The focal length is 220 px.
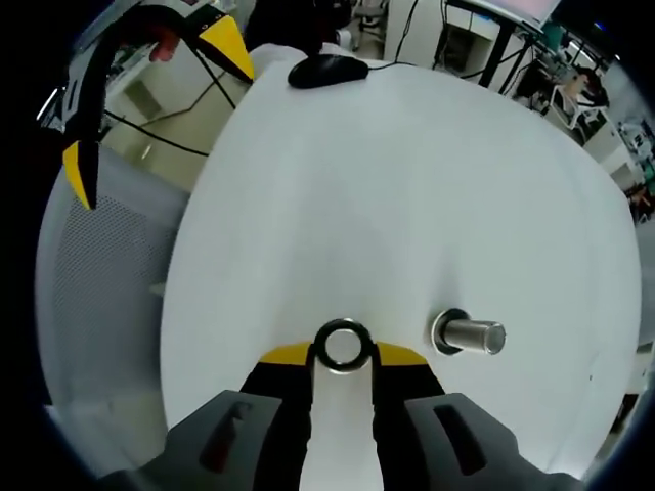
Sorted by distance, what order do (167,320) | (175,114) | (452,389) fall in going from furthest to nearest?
(175,114) → (167,320) → (452,389)

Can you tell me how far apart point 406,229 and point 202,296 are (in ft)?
0.611

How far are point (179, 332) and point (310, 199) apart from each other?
0.177 meters

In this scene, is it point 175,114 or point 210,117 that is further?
point 175,114

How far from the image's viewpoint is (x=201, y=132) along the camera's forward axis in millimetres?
1283

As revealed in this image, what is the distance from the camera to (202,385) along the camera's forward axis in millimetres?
142

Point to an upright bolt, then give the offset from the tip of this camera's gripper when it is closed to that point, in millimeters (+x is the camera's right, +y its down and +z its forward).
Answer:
[470, 333], offset (72, -14, -26)

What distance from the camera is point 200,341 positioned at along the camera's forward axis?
0.153 m

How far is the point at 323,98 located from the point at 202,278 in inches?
9.53

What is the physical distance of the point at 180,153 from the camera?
125.5 cm

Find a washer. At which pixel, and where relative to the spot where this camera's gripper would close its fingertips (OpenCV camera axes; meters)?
(343, 345), offset (0.002, 0.009, 0.024)

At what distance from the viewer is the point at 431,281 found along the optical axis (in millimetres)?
158

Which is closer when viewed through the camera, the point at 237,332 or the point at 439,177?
the point at 237,332

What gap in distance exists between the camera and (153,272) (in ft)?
0.555

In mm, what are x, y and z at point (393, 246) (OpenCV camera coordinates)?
(45, -3, 168)

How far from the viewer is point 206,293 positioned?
0.165m

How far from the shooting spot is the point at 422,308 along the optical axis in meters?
0.154

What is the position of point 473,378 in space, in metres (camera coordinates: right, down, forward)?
(0.117, 0.110, 0.133)

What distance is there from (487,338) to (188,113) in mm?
2405
